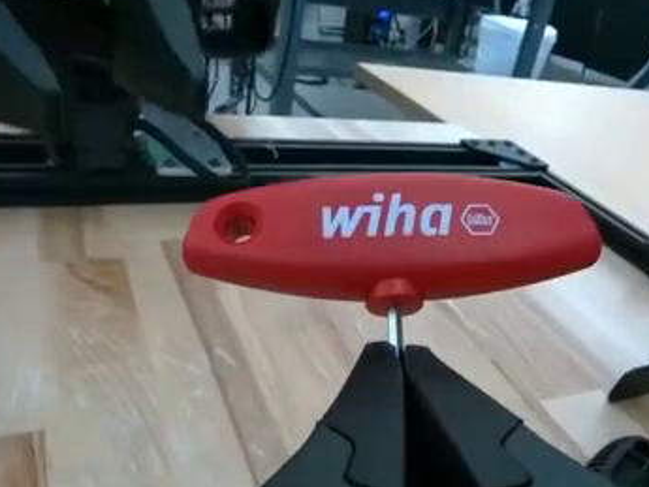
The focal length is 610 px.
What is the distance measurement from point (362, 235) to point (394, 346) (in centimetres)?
2.1

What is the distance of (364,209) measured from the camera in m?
0.112

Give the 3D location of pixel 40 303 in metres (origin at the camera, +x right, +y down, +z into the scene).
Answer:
(-0.138, 0.030, 0.299)

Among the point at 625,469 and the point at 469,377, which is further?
the point at 469,377

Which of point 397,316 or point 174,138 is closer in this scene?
point 397,316

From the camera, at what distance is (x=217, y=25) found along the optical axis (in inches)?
9.56

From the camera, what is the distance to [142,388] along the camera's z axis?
10.22 inches

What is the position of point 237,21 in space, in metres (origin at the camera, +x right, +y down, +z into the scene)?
(-0.034, -0.087, 0.245)

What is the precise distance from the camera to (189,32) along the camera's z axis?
160mm

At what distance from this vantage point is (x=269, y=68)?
2.463 metres

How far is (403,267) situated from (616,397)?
0.819 ft

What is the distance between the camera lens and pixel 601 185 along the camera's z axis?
2.006 feet

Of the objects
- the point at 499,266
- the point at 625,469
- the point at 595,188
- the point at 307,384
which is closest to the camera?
the point at 499,266

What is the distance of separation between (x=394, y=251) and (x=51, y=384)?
20.1 centimetres

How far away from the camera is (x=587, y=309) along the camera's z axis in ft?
1.248

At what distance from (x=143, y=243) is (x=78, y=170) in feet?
0.239

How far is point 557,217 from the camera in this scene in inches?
4.36

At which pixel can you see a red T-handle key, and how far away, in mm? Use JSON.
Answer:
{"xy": [394, 239], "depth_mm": 108}
